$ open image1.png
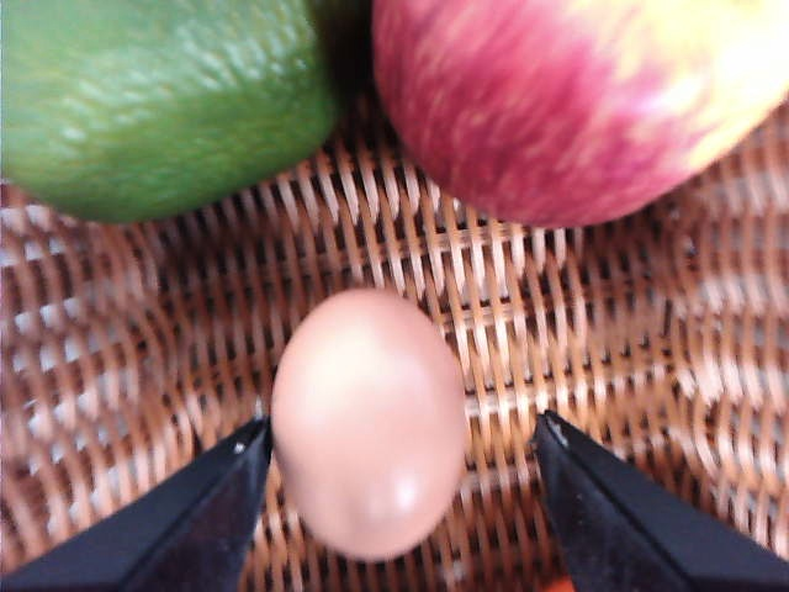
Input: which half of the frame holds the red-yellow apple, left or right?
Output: right
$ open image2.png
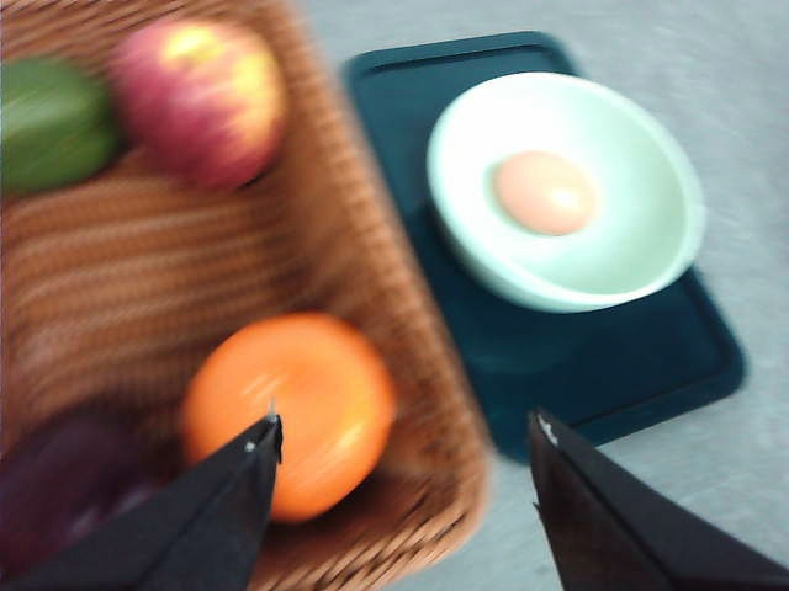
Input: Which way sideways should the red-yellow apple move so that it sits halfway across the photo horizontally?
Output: right
